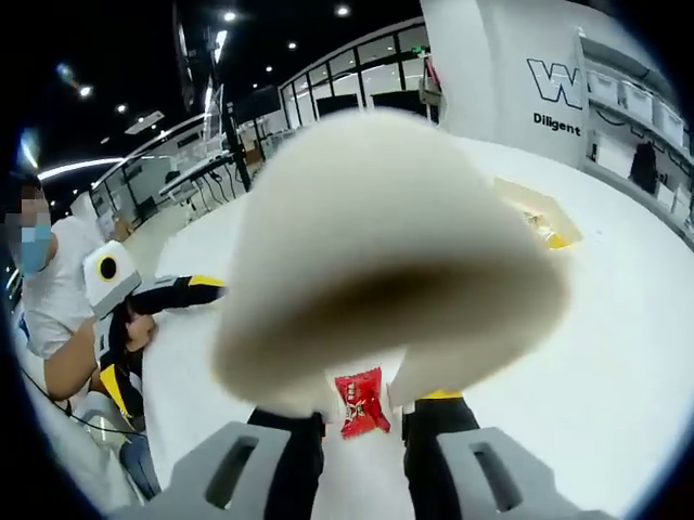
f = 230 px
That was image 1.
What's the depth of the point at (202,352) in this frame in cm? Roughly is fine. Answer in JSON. {"estimate_cm": 17}
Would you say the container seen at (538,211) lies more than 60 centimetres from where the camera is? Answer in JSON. {"estimate": false}
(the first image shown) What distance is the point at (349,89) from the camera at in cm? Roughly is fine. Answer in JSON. {"estimate_cm": 338}
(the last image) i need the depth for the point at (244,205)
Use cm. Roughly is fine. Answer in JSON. {"estimate_cm": 48}
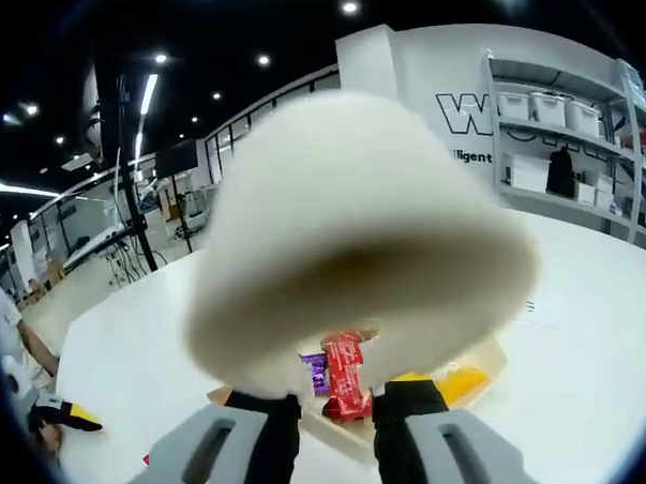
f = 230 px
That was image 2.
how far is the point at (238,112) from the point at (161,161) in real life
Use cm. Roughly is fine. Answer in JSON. {"estimate_cm": 317}
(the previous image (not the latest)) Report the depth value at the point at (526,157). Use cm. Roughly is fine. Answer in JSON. {"estimate_cm": 57}
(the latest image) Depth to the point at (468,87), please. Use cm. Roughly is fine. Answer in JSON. {"estimate_cm": 154}
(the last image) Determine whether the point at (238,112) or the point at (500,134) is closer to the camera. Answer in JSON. {"estimate": "point at (500,134)"}
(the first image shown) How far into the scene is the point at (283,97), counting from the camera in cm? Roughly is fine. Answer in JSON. {"estimate_cm": 449}
